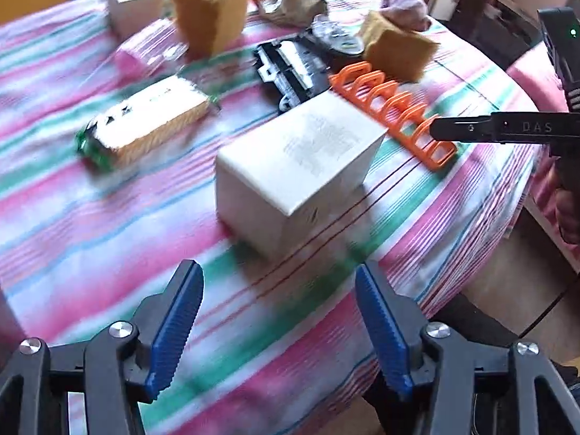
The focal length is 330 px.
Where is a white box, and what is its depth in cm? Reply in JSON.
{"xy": [289, 173], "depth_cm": 15.5}
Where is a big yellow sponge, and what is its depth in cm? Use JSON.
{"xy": [210, 3], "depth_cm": 25.4}
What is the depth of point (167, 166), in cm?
20.9
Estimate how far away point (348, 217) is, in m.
0.206
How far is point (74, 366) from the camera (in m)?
0.062
